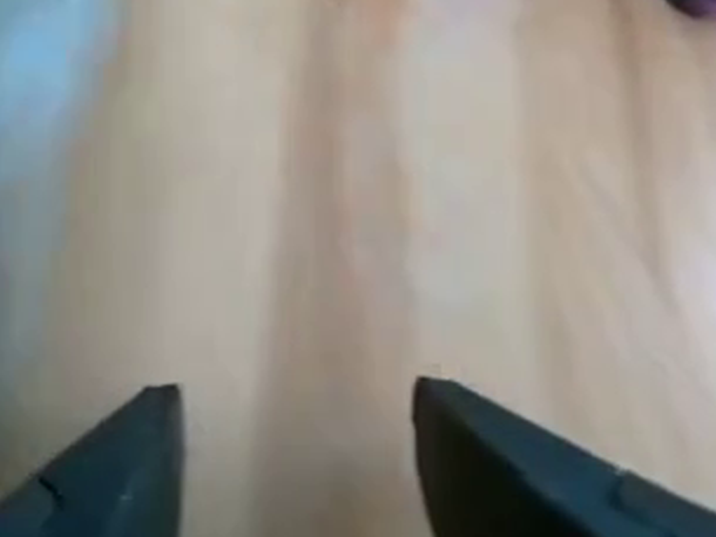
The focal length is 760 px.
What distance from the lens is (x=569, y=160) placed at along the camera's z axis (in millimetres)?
141

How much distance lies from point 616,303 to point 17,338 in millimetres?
93

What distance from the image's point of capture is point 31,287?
0.323 feet

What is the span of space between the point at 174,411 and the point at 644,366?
0.075 meters

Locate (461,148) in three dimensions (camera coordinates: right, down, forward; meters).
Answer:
(0.017, -0.020, 0.134)

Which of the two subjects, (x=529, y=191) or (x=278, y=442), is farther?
(x=529, y=191)

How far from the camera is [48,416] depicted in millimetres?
93

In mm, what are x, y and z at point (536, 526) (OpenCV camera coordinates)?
(17, 25, 77)

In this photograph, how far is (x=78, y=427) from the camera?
93 mm

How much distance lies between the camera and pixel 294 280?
0.113 meters

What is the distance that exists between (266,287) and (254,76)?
0.038m

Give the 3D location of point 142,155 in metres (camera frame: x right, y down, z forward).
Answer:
(-0.033, -0.017, 0.112)

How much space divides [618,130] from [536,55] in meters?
0.020

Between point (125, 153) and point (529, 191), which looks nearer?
point (125, 153)

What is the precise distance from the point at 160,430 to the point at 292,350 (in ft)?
0.089

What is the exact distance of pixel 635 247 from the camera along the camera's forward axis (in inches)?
5.42

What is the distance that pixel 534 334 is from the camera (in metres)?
0.124

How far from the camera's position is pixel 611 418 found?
123mm

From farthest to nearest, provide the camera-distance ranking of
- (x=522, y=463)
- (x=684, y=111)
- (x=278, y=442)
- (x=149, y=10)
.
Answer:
(x=684, y=111), (x=149, y=10), (x=278, y=442), (x=522, y=463)

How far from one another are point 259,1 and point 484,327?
0.068 meters

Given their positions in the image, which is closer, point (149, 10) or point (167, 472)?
point (167, 472)

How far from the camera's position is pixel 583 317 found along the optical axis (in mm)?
128

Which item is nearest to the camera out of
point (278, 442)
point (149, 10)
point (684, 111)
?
point (278, 442)
